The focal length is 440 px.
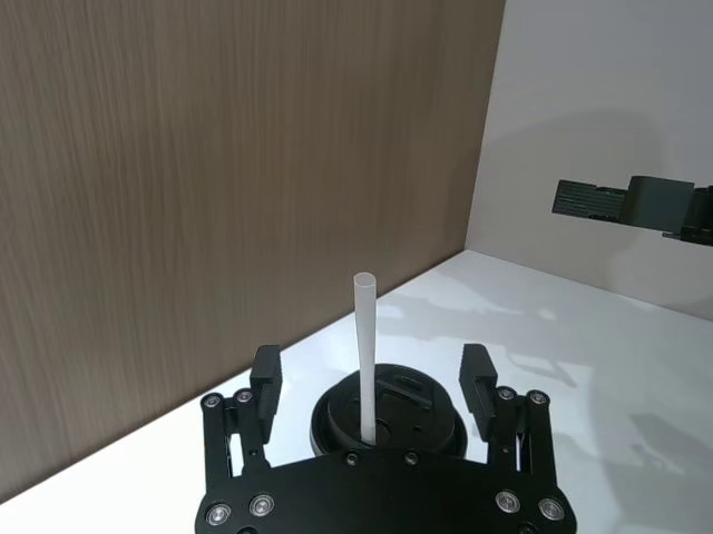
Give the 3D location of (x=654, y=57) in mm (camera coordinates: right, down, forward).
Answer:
(393, -279, 570)

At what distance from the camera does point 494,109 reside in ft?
2.348

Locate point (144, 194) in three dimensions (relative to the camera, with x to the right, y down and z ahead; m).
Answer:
(-0.147, -0.052, 0.304)

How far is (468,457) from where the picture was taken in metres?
0.345

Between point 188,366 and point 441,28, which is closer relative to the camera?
point 188,366

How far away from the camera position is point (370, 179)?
51.6 cm

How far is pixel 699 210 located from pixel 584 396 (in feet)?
0.947

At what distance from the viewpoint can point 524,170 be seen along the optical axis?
71.6 centimetres

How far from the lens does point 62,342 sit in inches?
11.45

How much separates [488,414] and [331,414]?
0.368 feet

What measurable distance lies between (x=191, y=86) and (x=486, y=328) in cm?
42.7

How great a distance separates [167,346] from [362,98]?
0.308 metres

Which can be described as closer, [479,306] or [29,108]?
[29,108]

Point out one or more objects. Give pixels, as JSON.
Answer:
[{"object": "straw", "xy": [364, 356]}]

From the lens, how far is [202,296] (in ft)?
1.223

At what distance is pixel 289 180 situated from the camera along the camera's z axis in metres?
0.411

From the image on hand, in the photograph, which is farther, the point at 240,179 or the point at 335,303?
the point at 335,303

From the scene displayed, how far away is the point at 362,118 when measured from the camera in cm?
46.8
